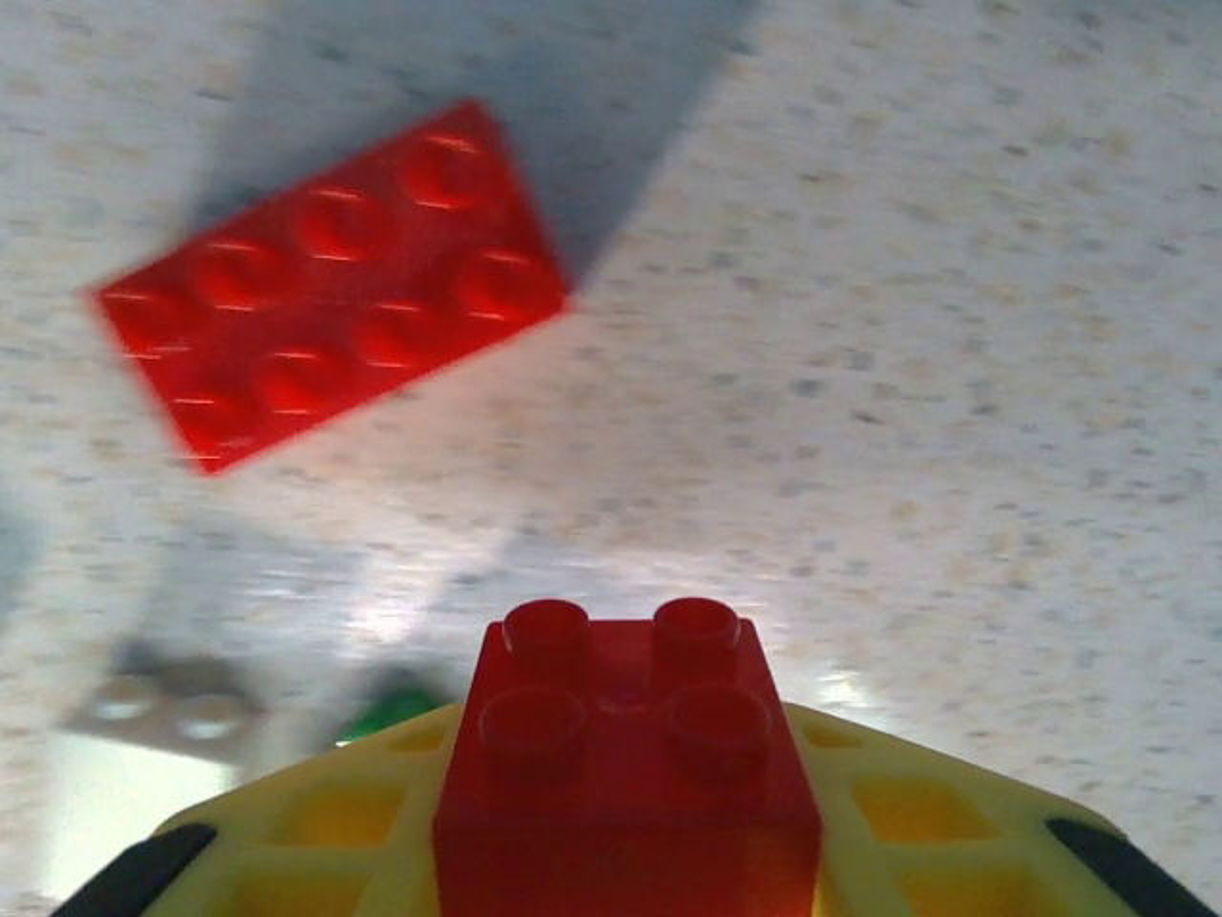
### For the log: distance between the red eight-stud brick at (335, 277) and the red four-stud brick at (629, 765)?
Around 8cm.

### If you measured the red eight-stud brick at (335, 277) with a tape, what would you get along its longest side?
close to 6cm

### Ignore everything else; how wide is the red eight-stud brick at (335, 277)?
Close to 3cm.

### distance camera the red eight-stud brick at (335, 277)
It's roughly 10cm from the lens.

